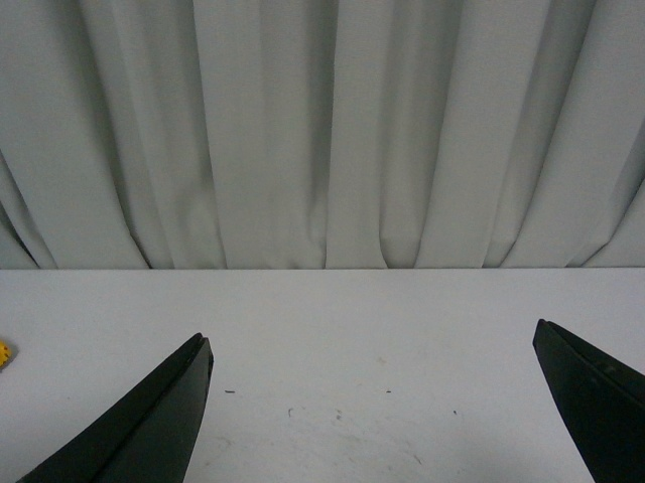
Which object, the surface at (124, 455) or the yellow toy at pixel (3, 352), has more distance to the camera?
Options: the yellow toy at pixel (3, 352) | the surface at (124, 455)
the yellow toy at pixel (3, 352)

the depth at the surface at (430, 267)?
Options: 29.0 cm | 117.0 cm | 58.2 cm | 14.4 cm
58.2 cm

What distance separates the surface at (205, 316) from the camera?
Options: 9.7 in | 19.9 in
19.9 in

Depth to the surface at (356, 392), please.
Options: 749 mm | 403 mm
403 mm

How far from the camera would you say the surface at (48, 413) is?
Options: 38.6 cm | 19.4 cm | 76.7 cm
38.6 cm

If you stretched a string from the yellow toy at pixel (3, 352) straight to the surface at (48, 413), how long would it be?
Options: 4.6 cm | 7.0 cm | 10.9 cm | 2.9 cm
10.9 cm

